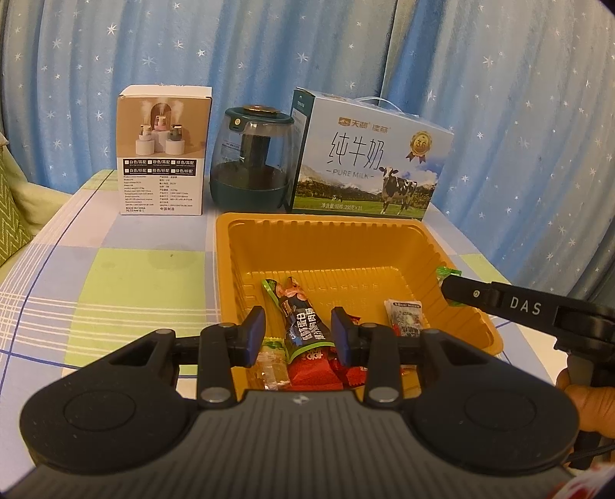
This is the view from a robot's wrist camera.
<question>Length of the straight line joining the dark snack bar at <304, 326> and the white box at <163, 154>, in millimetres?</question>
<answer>295 mm</answer>
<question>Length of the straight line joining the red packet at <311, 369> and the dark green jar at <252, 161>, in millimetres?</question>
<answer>290 mm</answer>
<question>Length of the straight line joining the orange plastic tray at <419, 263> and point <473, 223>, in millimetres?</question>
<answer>556 mm</answer>
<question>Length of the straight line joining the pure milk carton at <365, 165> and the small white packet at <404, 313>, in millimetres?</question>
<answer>247 mm</answer>
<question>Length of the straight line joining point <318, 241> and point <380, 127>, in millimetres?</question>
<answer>216 mm</answer>
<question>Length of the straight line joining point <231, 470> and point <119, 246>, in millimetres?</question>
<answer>367 mm</answer>
